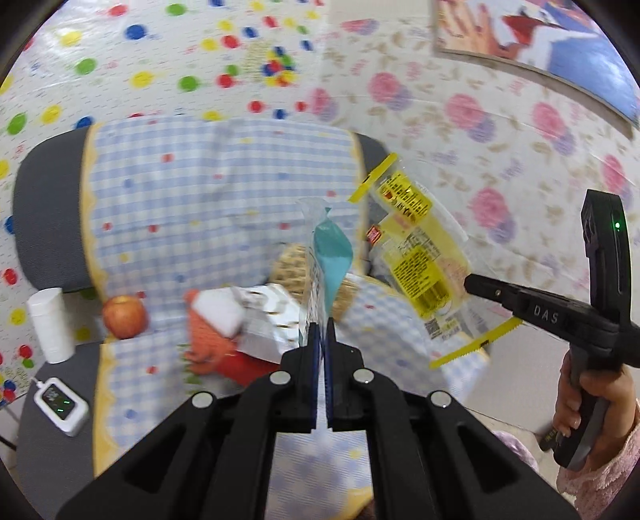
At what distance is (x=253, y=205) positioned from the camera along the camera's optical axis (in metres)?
0.425

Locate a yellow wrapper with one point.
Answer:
(420, 248)

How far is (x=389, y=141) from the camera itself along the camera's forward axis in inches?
25.40

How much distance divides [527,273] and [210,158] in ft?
2.607

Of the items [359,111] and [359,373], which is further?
[359,111]

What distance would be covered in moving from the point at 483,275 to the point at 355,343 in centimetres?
22.7

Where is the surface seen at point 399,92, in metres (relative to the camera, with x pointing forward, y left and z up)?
(0.567, -0.237, 0.530)

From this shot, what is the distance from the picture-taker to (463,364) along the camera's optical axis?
0.328m

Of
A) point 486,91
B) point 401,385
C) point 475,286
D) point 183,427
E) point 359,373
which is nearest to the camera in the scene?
point 183,427

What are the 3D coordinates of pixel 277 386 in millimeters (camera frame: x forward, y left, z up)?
(71, 13, -37)

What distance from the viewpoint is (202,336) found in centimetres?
27.1

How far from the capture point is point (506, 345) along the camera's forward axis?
579mm

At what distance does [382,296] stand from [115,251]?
0.517 m

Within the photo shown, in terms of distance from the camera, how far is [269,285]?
1.168 ft

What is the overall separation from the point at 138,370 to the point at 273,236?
1.105ft

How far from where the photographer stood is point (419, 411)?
0.212 feet

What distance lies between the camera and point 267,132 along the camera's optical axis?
0.419 metres

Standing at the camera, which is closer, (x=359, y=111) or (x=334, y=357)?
(x=334, y=357)
